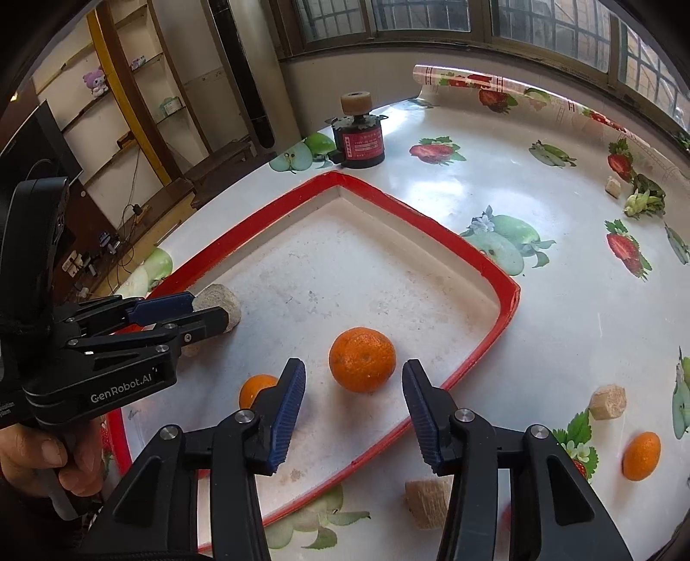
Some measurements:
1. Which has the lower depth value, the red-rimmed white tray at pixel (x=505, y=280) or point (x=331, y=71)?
The red-rimmed white tray at pixel (x=505, y=280)
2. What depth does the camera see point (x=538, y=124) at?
30.7 cm
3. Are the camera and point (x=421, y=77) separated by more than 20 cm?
Yep
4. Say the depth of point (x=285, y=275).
21.1 cm
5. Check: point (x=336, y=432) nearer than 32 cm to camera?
Yep
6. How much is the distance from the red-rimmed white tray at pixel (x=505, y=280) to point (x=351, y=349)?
10.3 cm
